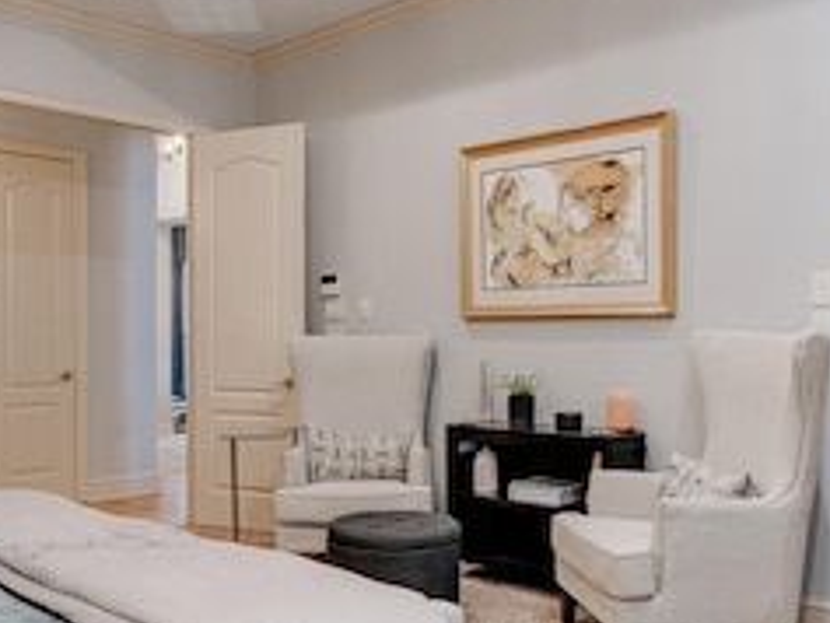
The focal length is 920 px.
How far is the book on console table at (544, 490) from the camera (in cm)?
384.5
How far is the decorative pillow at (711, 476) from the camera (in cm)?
314.1
